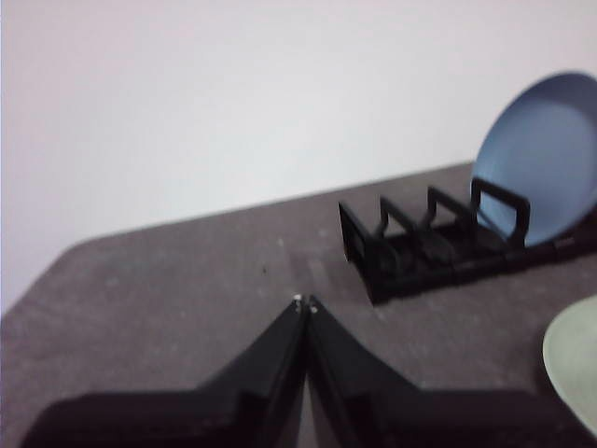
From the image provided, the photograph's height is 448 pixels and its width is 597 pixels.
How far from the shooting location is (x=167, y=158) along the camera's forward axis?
74.9 centimetres

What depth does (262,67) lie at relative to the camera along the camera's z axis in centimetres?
72.0

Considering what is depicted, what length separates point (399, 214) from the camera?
47.4 centimetres

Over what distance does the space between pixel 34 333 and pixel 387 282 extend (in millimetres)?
407

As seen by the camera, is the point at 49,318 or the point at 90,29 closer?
the point at 49,318

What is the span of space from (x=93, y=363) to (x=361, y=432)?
432 millimetres

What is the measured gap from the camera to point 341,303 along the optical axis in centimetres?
44.7

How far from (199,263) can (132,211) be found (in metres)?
0.25

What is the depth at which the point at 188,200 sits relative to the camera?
78.1cm

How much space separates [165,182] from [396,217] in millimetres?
460

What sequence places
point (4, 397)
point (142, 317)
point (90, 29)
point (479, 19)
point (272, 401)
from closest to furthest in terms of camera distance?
point (272, 401), point (4, 397), point (142, 317), point (90, 29), point (479, 19)

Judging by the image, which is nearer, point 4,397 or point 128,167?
point 4,397

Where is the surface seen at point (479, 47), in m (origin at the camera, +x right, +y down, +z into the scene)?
(0.313, -0.319, 0.764)

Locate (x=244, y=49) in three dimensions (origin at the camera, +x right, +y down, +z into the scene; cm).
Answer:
(-10.1, -29.1, 70.5)

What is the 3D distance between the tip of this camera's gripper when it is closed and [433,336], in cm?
28.0

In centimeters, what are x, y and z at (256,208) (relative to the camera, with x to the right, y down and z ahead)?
(-9.0, -2.9, 78.1)

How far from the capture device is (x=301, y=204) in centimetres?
76.4

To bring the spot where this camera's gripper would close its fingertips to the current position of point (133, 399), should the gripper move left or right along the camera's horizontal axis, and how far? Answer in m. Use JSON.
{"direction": "left", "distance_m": 0.022}

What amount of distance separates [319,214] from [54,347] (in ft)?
1.34

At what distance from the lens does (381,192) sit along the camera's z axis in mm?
760

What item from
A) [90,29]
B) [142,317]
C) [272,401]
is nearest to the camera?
[272,401]

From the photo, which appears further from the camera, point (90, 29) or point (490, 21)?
point (490, 21)

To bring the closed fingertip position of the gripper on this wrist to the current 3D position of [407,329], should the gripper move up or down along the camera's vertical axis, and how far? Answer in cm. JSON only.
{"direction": "down", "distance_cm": 7.1}

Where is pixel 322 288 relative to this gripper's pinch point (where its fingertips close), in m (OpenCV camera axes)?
(0.019, 0.046, 0.349)

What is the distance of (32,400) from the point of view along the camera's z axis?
38.6 cm

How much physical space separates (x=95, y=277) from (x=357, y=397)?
62.8 cm

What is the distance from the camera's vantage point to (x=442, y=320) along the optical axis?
39.5 centimetres
